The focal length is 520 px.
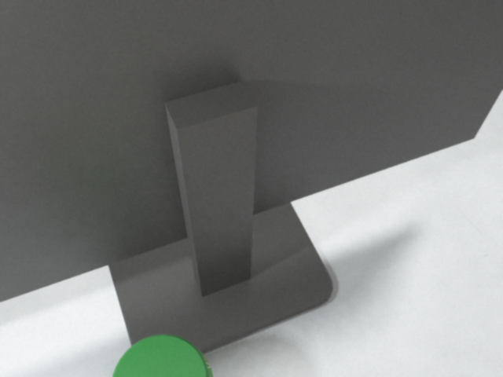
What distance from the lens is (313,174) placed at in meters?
0.49

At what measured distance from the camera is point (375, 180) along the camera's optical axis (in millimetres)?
653

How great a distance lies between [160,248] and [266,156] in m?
0.20

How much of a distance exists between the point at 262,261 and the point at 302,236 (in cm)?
5.6

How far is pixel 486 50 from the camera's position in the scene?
1.455 ft

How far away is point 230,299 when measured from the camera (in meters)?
0.55

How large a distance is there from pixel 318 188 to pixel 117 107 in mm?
248

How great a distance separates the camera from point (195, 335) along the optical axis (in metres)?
0.53

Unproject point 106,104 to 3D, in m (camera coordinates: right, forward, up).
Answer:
(-0.090, 0.324, 0.052)

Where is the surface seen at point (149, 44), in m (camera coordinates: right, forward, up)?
(-0.059, 0.302, 0.083)

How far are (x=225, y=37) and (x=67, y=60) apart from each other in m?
0.09

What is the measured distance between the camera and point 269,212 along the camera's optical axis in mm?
612

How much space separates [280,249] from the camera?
585 mm

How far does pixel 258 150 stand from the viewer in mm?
428

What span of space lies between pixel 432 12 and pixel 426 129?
157 millimetres

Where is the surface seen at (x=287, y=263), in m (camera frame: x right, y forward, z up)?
(0.039, 0.576, -0.082)

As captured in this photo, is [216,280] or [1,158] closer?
[1,158]

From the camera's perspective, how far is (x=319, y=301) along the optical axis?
552 mm

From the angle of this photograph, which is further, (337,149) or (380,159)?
(380,159)

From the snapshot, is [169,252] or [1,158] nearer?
[1,158]

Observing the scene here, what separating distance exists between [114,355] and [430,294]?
33.9 cm

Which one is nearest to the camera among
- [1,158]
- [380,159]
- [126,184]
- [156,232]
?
[1,158]

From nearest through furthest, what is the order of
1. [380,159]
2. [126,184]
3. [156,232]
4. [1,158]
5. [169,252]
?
1. [1,158]
2. [126,184]
3. [156,232]
4. [380,159]
5. [169,252]
